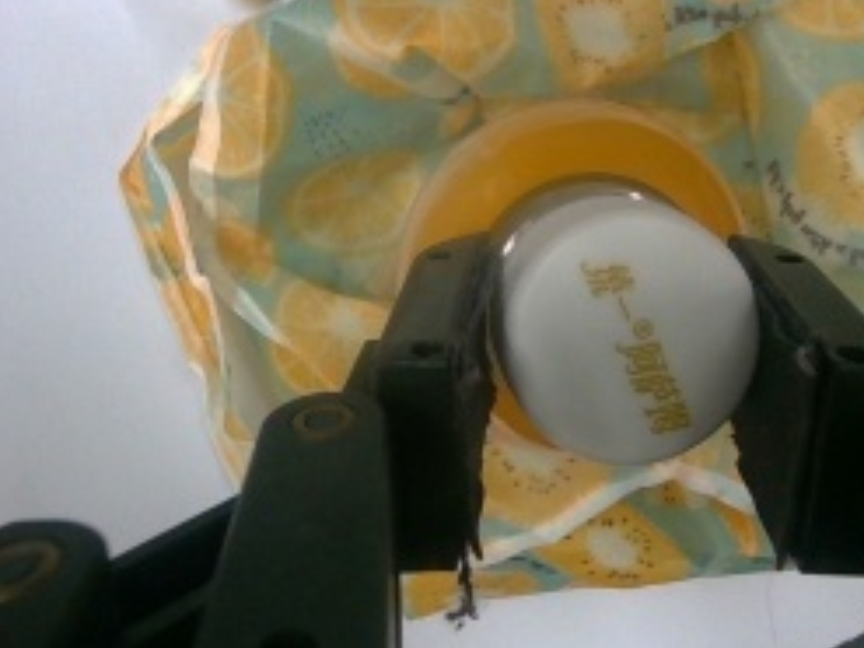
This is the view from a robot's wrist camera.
Tell me the distance between the camera and the white cap.
9.0 cm
the white cap, width
3.1 cm
